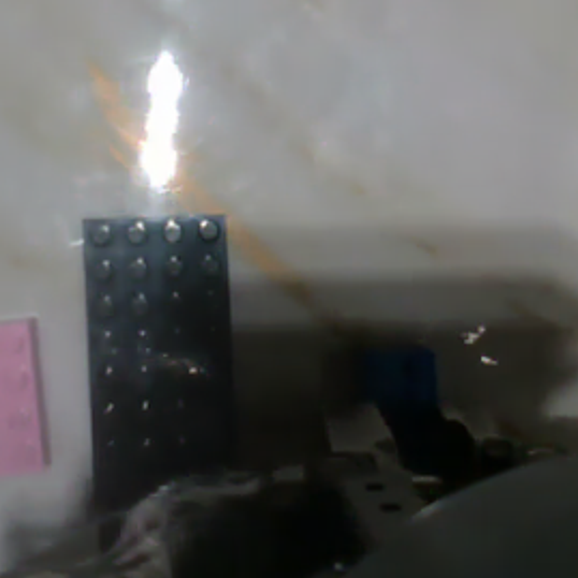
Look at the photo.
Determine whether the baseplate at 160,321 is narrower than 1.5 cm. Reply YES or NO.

NO

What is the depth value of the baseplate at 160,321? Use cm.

Maybe 21.7 cm.

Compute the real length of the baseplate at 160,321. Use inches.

My estimate is 2.3 in.

